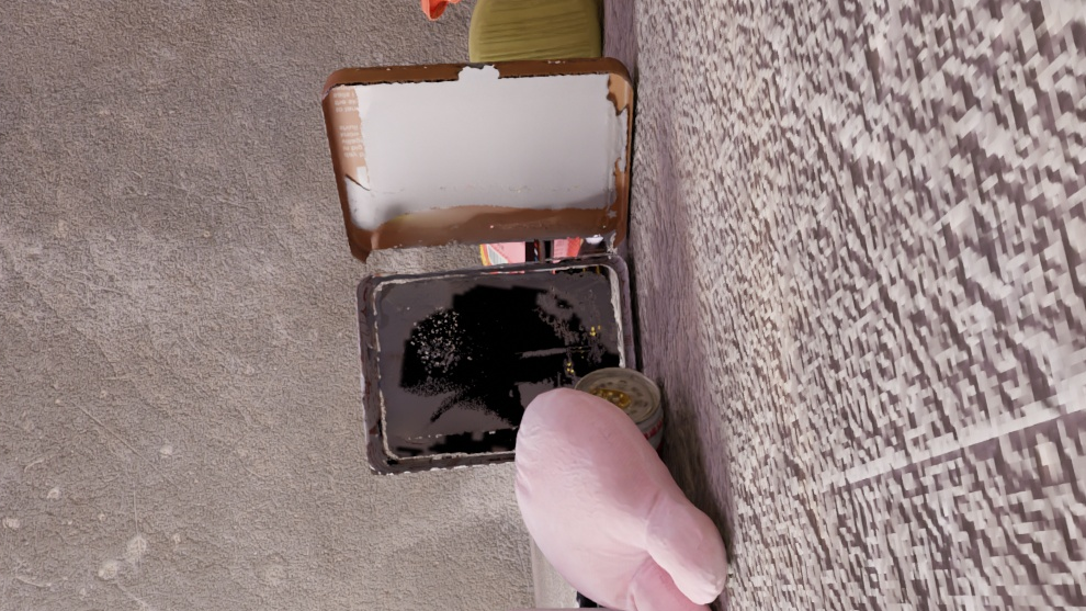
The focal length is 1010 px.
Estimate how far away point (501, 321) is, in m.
0.574
